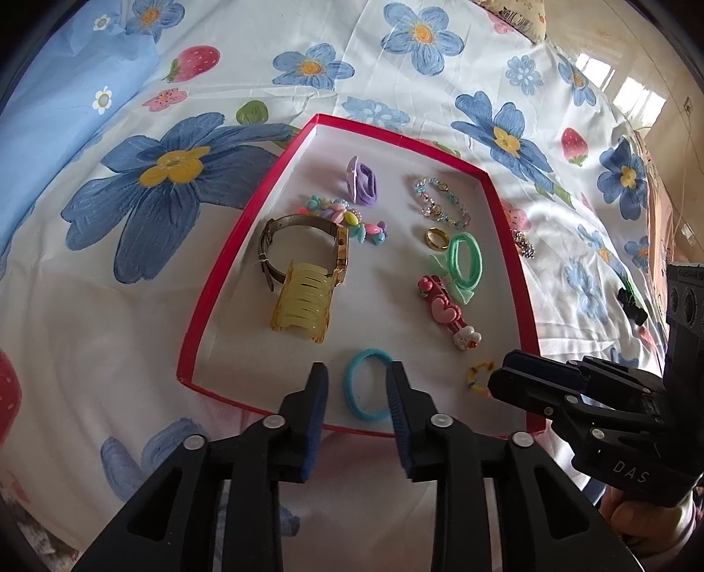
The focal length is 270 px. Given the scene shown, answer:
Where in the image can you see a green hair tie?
(464,259)

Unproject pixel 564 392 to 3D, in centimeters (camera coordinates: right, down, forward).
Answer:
(10.4, 4.6, 10.1)

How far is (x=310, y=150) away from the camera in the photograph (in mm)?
242

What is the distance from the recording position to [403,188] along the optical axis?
24.9 cm

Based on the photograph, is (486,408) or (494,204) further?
(494,204)

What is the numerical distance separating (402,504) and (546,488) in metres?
0.089

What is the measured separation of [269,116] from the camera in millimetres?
304

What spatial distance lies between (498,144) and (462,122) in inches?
3.56

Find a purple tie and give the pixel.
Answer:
(364,180)

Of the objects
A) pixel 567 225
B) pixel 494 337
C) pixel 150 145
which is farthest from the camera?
pixel 567 225

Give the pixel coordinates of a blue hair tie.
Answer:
(349,387)

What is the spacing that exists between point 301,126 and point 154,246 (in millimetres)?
242

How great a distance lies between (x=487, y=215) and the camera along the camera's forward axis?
0.256m

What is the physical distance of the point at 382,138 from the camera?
0.262 meters

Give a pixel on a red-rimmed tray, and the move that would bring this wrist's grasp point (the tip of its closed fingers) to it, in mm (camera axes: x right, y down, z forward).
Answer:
(220, 281), offset (-75, -45, 5)

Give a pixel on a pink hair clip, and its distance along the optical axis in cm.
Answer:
[444, 308], 17.3 cm

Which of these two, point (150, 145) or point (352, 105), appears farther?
point (352, 105)

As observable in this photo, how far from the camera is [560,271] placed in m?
0.281

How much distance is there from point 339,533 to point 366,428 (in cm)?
6.1

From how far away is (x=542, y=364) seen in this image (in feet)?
0.444

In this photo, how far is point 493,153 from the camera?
0.409 meters

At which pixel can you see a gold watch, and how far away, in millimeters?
[303,246], 183 millimeters

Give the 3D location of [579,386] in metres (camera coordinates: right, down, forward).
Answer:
(0.131, 0.050, 0.114)
